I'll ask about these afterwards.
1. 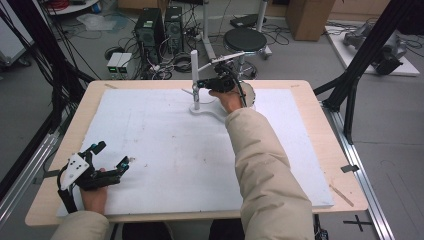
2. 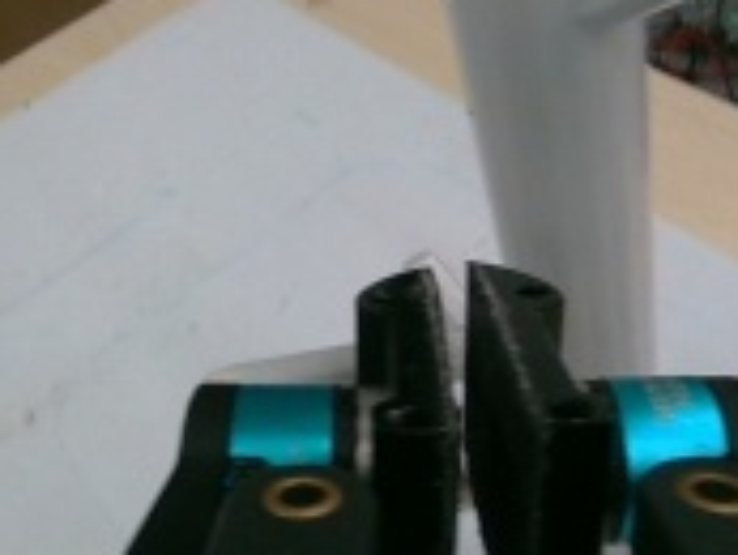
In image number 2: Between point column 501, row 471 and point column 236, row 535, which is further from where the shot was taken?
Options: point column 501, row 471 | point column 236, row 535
point column 501, row 471
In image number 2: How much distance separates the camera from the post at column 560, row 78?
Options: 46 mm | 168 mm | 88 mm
88 mm
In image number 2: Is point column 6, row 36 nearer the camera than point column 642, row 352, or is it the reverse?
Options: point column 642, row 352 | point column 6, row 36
point column 642, row 352
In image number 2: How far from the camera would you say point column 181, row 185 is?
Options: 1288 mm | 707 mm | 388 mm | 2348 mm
388 mm
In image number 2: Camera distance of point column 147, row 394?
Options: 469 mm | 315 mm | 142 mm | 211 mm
315 mm
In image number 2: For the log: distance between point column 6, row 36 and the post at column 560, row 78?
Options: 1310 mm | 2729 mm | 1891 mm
1891 mm
